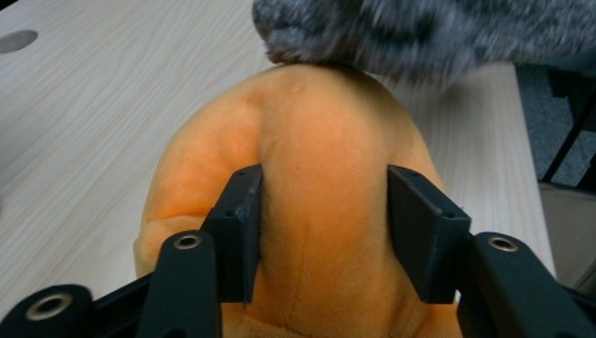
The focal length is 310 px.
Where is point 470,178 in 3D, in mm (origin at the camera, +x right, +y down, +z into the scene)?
(112, 6, 198)

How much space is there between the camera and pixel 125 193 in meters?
0.208

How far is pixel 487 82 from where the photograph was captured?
0.253 metres

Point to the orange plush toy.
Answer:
(316, 162)

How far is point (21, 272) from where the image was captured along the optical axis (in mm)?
179

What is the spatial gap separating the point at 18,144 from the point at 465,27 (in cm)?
31.6

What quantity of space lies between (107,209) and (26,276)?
2.14 inches

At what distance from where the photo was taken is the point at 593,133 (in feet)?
3.368

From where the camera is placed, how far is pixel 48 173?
0.223 metres

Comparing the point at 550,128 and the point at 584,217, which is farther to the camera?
the point at 550,128

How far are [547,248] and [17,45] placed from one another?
1.680ft

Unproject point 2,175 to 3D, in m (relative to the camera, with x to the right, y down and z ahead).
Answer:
(-0.220, 0.005, 0.225)

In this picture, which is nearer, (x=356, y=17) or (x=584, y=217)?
(x=356, y=17)

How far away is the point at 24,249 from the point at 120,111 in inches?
4.83

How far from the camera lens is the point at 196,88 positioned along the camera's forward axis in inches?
10.65

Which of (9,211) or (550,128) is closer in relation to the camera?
(9,211)

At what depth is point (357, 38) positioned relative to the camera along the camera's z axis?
11.2 cm

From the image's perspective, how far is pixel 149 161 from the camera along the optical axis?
224mm
